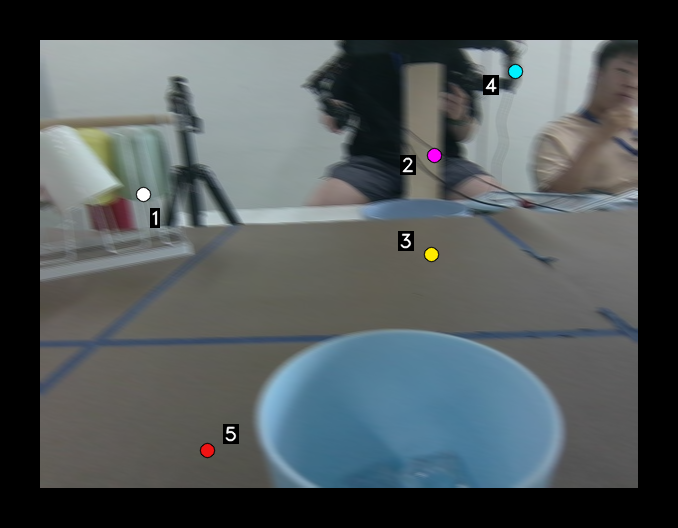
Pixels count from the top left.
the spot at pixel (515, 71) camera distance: 50 in.
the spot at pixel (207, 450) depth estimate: 9 in.
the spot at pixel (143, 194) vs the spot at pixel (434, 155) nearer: The spot at pixel (143, 194).
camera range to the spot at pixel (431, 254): 20 in.
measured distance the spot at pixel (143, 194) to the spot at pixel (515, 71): 45 in.
